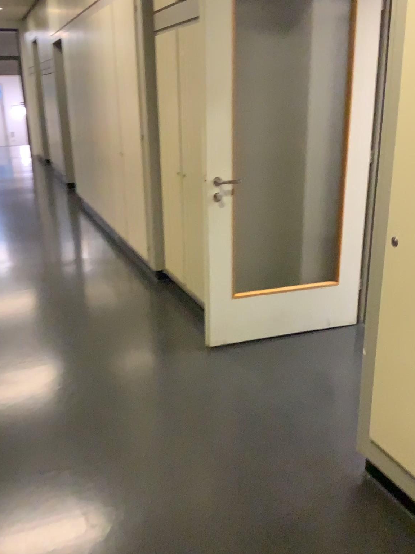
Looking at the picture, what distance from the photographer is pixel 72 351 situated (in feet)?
11.2

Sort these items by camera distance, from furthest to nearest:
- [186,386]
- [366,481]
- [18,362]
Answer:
[18,362], [186,386], [366,481]

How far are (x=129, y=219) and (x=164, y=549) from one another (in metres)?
3.33

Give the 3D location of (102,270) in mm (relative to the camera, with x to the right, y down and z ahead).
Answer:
(-913, -54, 4970)

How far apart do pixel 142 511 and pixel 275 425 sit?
2.57 ft

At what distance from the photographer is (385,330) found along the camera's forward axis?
6.51 ft

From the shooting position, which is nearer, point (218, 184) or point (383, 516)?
point (383, 516)

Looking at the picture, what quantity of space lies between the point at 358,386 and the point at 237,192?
1.59 meters

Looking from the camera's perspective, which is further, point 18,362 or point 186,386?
point 18,362

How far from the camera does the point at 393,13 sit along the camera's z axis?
1785mm

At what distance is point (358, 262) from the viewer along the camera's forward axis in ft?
11.6

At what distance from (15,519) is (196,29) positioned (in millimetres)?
2718

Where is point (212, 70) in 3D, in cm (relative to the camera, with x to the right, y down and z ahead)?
(3, -105, 293)

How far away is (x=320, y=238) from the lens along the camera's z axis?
3507mm

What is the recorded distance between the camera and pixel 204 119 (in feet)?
9.93

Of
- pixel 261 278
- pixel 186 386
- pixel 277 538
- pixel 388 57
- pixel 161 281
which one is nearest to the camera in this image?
pixel 388 57

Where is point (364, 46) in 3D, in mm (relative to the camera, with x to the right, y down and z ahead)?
(864, -1270, 3161)

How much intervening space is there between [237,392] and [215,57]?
5.59 ft

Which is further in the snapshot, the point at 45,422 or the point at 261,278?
the point at 261,278

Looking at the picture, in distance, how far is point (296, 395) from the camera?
2.88m

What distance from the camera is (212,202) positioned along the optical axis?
312 cm

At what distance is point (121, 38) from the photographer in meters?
4.72

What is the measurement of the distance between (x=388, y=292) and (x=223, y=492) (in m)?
0.98
